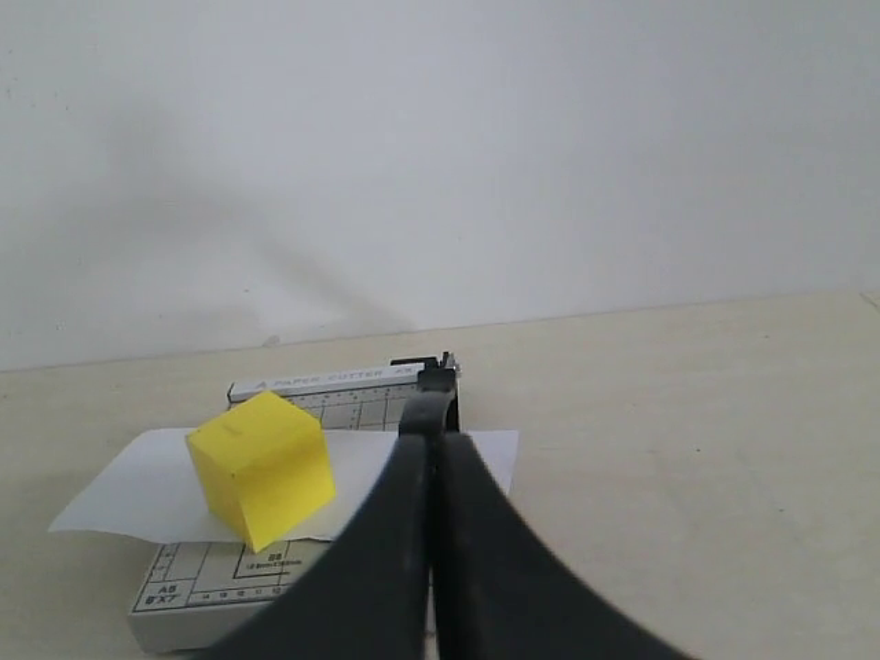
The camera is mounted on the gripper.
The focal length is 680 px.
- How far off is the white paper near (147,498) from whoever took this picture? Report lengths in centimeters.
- Around 47.4 cm.
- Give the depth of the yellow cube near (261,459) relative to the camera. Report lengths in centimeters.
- Estimated at 40.3 cm.
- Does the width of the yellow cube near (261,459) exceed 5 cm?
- Yes
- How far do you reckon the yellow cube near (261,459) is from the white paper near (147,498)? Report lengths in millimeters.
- I'd say 127 mm.
